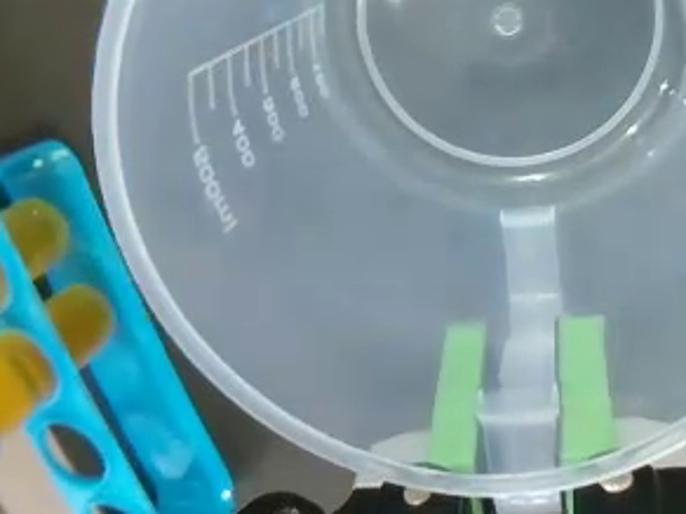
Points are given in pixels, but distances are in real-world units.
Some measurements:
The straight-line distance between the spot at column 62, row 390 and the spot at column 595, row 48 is 21.4 centimeters.
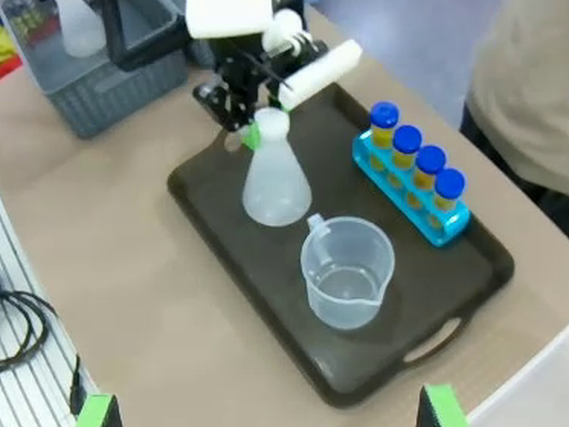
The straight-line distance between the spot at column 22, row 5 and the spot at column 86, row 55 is 15.7 centimeters.
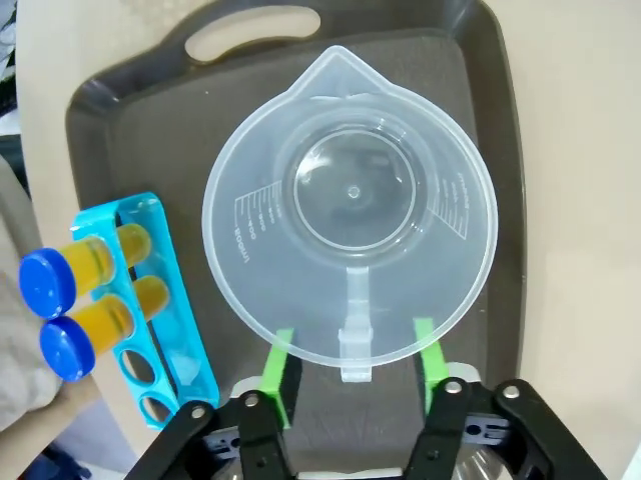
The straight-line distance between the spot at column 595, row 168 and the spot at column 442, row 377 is 20.6 centimeters.
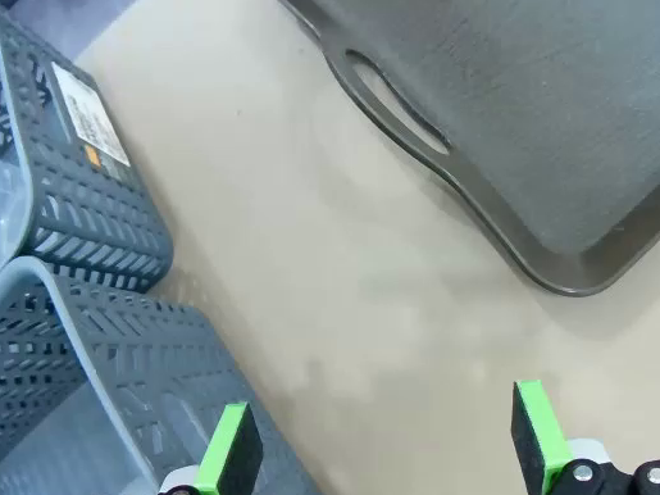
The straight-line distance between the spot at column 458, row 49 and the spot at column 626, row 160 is 11.7 centimeters.
